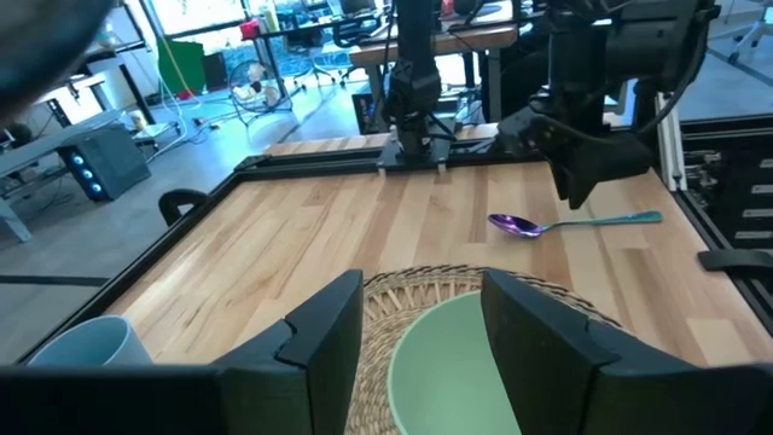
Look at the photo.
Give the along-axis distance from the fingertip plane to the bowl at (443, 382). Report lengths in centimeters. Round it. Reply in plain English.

About 15 cm, forward only.

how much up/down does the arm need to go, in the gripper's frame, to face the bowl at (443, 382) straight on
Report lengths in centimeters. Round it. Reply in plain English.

Target offset 17 cm down.

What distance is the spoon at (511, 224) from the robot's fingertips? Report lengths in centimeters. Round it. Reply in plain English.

I'd put it at 43 cm.

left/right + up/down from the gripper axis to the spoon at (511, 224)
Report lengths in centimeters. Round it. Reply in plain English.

It's 15 cm right and 12 cm down in the gripper's frame.

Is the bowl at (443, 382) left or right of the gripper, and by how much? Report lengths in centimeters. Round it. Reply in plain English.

Around 3 cm right.

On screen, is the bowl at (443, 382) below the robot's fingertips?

Yes.

